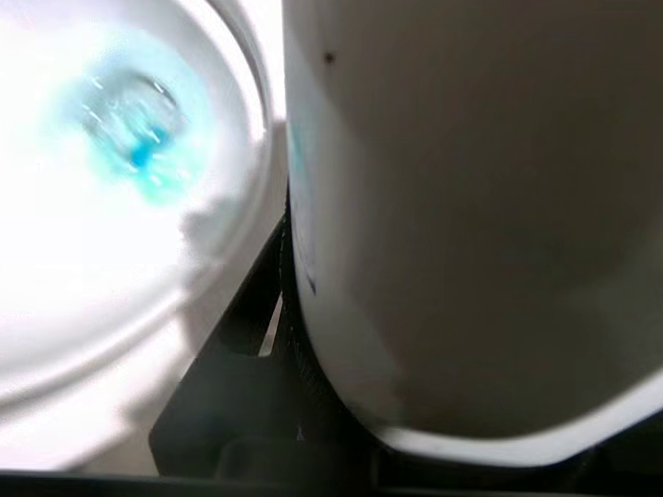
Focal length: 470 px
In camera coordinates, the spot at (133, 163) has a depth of 17.2 in.
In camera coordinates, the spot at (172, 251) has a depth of 16.0 in.
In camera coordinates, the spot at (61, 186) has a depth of 16.7 in.
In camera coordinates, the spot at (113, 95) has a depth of 17.3 in.
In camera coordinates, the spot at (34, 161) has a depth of 16.2 in.
